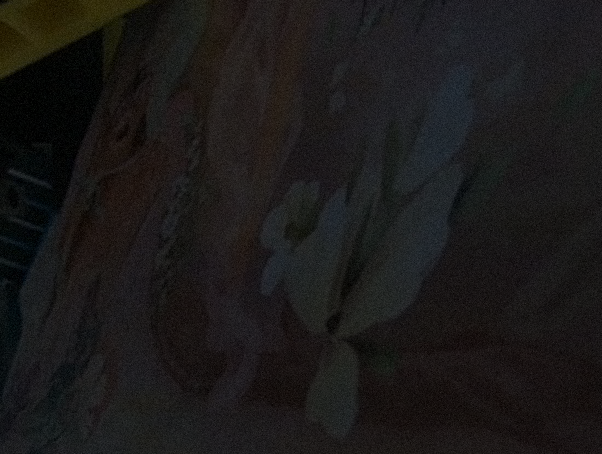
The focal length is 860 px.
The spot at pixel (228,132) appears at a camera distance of 0.12 metres.
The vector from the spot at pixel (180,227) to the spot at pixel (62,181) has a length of 0.14 metres.
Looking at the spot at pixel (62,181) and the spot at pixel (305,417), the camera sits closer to the spot at pixel (305,417).
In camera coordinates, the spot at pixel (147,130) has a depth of 0.16 metres.
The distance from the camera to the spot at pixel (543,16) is 0.07 metres.
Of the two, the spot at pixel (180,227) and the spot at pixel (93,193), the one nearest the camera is the spot at pixel (180,227).
